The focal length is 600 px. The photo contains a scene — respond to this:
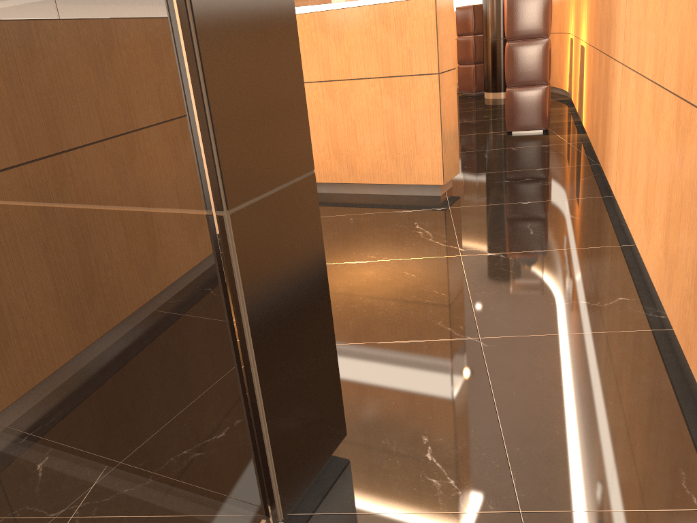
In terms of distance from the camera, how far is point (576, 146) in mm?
5992

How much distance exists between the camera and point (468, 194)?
4.74m

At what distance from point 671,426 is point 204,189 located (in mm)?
1638

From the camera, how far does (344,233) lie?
4136mm

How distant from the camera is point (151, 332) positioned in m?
1.12

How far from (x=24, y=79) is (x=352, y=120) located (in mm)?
4104

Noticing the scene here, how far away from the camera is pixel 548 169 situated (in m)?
5.21

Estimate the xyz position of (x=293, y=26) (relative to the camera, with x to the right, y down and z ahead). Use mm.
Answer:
(-138, -591, 1518)

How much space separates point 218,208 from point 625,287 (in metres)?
2.28

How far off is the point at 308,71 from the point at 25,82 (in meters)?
4.20

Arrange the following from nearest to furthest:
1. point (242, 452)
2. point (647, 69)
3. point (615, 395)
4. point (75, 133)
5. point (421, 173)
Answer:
1. point (75, 133)
2. point (242, 452)
3. point (615, 395)
4. point (647, 69)
5. point (421, 173)

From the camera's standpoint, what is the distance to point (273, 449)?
62.4 inches

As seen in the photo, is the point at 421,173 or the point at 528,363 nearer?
the point at 528,363

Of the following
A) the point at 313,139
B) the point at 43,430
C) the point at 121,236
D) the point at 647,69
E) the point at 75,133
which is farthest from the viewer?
the point at 313,139

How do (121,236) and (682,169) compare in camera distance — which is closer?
(121,236)

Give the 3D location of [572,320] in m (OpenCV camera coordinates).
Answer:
(0.99, 0.26, 2.66)

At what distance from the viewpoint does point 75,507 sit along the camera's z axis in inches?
36.9

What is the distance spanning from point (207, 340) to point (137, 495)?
0.35 metres

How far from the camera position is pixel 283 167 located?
1.52m

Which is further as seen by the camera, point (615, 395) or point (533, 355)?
point (533, 355)

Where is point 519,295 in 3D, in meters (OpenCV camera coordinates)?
(0.83, 0.16, 2.95)

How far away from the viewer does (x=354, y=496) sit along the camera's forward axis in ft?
5.86

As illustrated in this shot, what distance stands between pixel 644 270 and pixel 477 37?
8.48 metres
